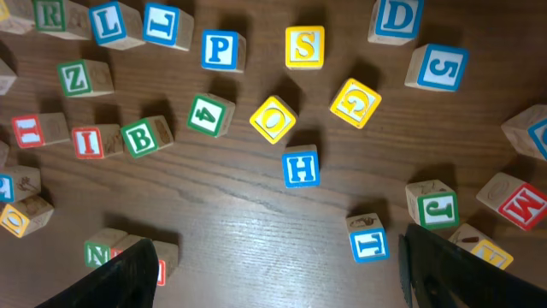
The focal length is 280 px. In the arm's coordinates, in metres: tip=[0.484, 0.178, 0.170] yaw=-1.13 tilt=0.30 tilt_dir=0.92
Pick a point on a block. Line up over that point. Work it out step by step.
Block: at (439, 61)
Going straight down, the gripper lands at: (296, 167)
Gap right in the image ≈ 0.105 m
Gap up in the image ≈ 0.084 m
Image right, in the arm's axes = (cos(yaw), sin(yaw)) = (cos(-1.13), sin(-1.13)) = (0.427, -0.904)
Image up, in the arm's axes = (-sin(yaw), cos(yaw)) = (0.904, 0.427)
Move = gap right * image right + gap up * image up = 0.105 * (0.427, -0.904) + 0.084 * (0.904, 0.427) = (0.121, -0.059) m
Target = tip + move = (0.484, 0.178) + (0.121, -0.059) = (0.605, 0.119) m
Distance to move = sqrt(0.121^2 + (-0.059)^2) = 0.135 m
Already lined up (within 0.02 m)? 0.135 >= 0.02, so no
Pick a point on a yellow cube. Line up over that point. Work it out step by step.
Yellow cube: at (272, 120)
Going straight down, the gripper lands at: (296, 167)
Gap right in the image ≈ -0.020 m
Gap up in the image ≈ 0.039 m
Image right, in the arm's axes = (cos(yaw), sin(yaw)) = (cos(-1.13), sin(-1.13)) = (0.427, -0.904)
Image up, in the arm's axes = (-sin(yaw), cos(yaw)) = (0.904, 0.427)
Move = gap right * image right + gap up * image up = -0.020 * (0.427, -0.904) + 0.039 * (0.904, 0.427) = (0.027, 0.035) m
Target = tip + move = (0.484, 0.178) + (0.027, 0.035) = (0.511, 0.213) m
Distance to move = sqrt(0.027^2 + 0.035^2) = 0.044 m
Already lined up (within 0.02 m)? 0.044 >= 0.02, so no
